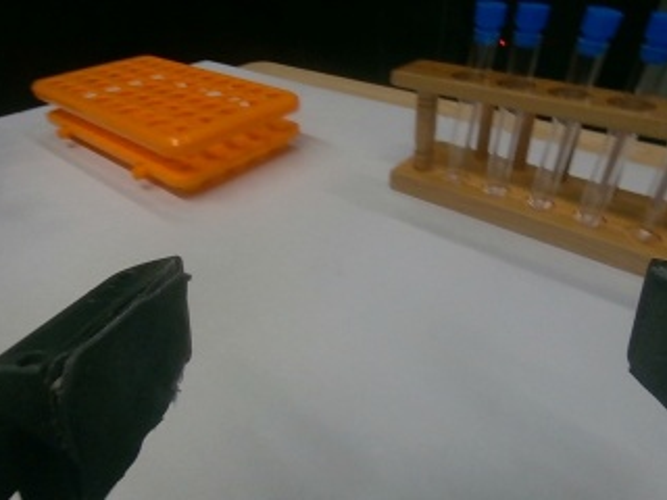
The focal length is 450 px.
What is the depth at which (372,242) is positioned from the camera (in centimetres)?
28.2

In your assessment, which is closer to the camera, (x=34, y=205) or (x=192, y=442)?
(x=192, y=442)

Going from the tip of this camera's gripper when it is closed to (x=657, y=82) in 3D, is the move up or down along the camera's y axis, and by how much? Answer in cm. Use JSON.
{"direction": "up", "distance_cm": 8.8}

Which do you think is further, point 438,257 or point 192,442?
point 438,257

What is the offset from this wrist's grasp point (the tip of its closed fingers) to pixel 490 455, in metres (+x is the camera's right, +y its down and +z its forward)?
(0.044, 0.072, 0.056)

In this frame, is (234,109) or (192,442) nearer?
(192,442)

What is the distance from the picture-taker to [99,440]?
0.213 ft

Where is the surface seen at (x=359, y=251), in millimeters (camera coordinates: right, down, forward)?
(16, 1, 276)

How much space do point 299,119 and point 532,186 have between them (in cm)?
25.0

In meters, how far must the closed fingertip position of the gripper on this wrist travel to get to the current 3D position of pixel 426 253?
0.16

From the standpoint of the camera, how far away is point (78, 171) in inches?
15.46

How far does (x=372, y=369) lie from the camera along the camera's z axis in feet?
0.67

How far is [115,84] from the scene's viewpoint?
425 millimetres

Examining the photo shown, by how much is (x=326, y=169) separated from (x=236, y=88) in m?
0.11

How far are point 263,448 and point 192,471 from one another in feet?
0.09

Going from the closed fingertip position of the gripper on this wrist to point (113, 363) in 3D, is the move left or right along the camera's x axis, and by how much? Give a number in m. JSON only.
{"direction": "left", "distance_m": 0.048}

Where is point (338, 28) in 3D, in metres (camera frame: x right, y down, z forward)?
(0.020, -0.760, 1.544)

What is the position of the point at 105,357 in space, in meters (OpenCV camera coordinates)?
(-0.032, 0.015, 0.066)

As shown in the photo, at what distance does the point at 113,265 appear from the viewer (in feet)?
0.92

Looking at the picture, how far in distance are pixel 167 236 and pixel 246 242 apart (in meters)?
0.06

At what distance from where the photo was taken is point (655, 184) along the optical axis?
237mm

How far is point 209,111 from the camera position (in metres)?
0.35

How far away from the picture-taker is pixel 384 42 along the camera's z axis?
5.053ft

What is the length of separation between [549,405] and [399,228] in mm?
145

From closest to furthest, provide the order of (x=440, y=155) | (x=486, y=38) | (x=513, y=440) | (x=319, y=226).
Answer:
(x=513, y=440) < (x=486, y=38) < (x=319, y=226) < (x=440, y=155)

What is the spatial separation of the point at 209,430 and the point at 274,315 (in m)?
0.07

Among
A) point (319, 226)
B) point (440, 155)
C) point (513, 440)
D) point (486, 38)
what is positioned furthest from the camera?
point (440, 155)
